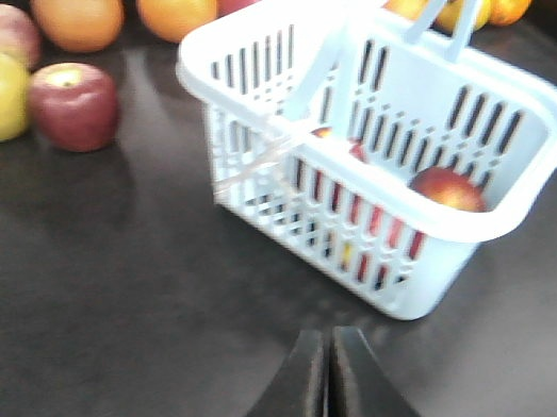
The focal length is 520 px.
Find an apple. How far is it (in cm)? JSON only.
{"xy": [71, 95], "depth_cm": 48.6}
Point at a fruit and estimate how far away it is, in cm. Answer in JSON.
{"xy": [19, 34], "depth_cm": 56.1}
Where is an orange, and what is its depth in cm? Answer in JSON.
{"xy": [83, 26], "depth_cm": 59.3}
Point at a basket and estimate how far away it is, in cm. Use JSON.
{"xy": [424, 101], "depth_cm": 48.7}
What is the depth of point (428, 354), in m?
0.424
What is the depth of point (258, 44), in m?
0.461
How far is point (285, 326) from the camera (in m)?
0.426
